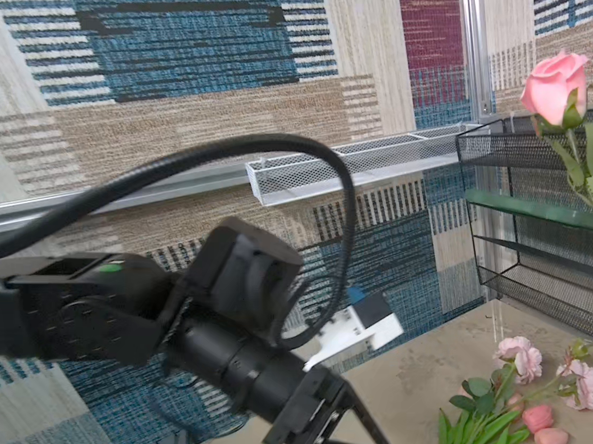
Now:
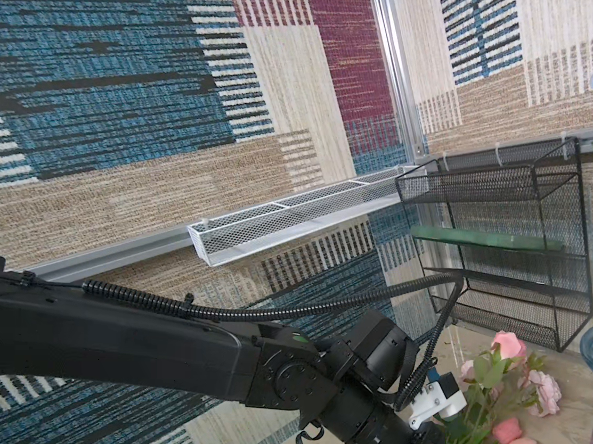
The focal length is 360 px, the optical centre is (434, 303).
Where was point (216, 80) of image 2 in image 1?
[285, 13]
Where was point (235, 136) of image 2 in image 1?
[298, 75]
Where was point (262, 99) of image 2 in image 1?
[329, 37]
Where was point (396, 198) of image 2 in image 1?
[455, 157]
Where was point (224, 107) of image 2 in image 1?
[290, 43]
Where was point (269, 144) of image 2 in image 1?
[332, 86]
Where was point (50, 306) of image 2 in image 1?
moved
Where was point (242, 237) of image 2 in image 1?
[296, 180]
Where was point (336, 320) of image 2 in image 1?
[379, 277]
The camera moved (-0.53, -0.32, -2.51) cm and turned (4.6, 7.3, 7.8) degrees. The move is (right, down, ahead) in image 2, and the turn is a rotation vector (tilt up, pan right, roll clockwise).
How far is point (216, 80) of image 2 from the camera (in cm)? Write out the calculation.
In image 1: (285, 13)
Lens distortion: small, but non-square pixels can throw off triangulation
Depth by eye ≈ 58.6 cm
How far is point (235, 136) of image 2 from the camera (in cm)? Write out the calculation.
In image 1: (298, 75)
Lens distortion: small, but non-square pixels can throw off triangulation
Depth by eye ≈ 61.7 cm
